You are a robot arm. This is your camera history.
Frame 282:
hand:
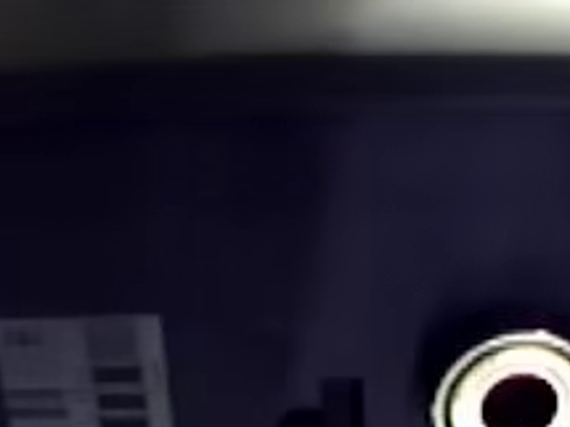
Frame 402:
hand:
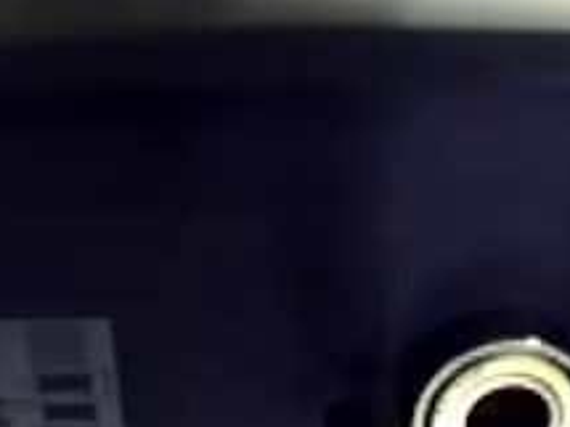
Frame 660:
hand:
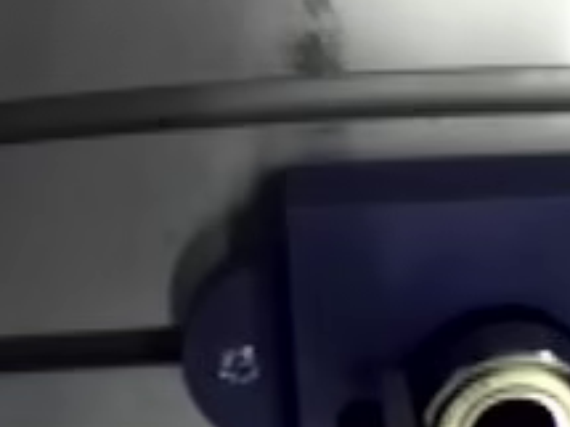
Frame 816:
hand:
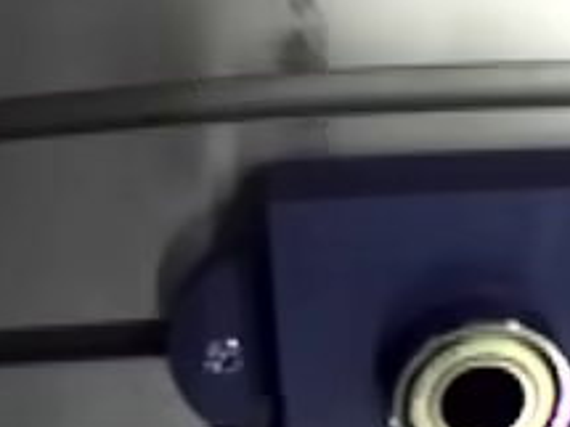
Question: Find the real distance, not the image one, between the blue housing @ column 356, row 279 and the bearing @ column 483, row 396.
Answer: 33 millimetres

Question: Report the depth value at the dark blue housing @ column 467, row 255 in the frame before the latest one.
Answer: 175 millimetres

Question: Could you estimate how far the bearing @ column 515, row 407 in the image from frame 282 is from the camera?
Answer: 199 millimetres

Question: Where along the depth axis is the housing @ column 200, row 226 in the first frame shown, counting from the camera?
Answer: 193 millimetres

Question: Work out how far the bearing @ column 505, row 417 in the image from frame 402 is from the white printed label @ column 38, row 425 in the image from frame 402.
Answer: 88 millimetres

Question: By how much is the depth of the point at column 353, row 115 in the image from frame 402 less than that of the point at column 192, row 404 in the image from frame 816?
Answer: 43 millimetres

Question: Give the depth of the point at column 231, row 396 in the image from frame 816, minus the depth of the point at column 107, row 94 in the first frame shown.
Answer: 32 millimetres

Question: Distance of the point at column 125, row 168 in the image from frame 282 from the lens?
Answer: 189 millimetres

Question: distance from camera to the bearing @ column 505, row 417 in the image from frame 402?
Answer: 178 millimetres

